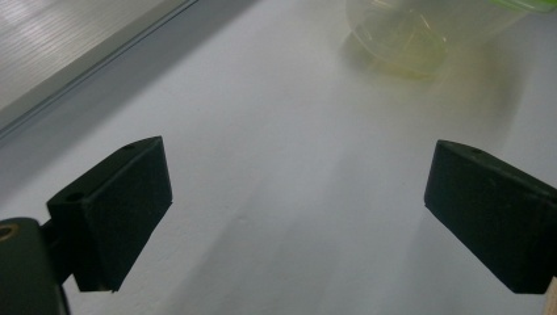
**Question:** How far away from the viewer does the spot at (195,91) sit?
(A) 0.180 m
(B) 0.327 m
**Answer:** A

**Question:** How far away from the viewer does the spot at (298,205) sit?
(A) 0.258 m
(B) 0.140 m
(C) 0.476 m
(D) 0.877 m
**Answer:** B

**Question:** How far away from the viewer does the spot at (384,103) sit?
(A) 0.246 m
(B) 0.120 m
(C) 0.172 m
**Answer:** C

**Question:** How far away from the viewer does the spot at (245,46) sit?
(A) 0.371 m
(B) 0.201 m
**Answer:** B

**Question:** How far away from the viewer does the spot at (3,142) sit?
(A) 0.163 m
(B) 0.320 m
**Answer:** A

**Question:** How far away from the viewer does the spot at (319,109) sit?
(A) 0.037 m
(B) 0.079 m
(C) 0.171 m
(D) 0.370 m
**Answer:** C

